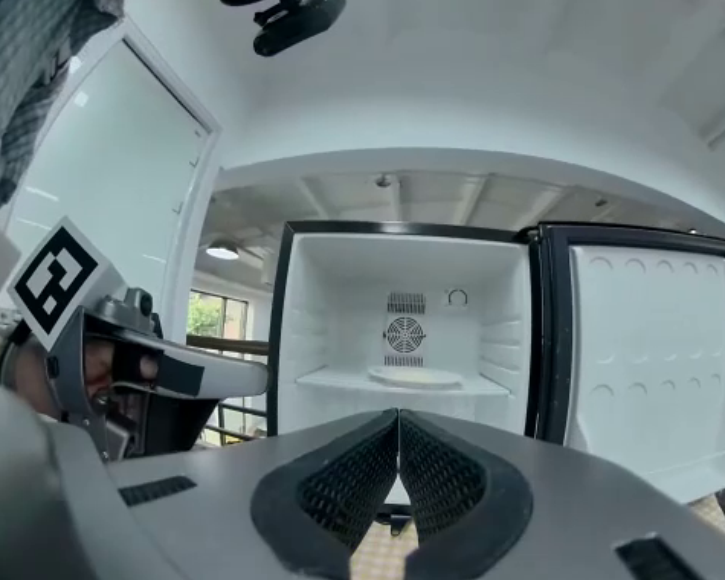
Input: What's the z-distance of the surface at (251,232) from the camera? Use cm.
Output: About 427.2 centimetres from the camera.
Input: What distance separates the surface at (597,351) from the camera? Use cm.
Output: Looks like 19.8 centimetres.
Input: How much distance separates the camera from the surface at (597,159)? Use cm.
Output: Estimated at 97.7 centimetres.
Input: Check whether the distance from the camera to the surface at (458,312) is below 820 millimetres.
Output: Yes.
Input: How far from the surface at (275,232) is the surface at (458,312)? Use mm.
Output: Around 4339 millimetres, point to point.
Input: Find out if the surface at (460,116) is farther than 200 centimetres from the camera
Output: No.
